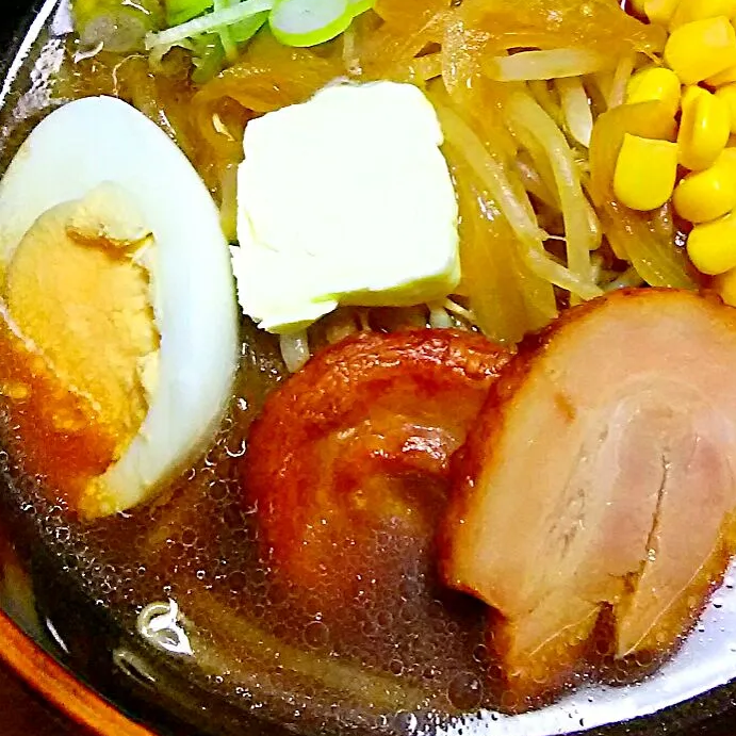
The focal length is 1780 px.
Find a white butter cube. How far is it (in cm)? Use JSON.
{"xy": [343, 207], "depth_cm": 23.0}
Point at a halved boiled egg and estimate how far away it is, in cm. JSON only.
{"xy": [108, 304], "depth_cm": 23.1}
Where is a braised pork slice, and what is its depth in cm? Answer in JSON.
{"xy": [622, 475], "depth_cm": 22.4}
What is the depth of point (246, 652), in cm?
22.6
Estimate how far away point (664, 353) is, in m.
0.23
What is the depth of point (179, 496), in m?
0.23
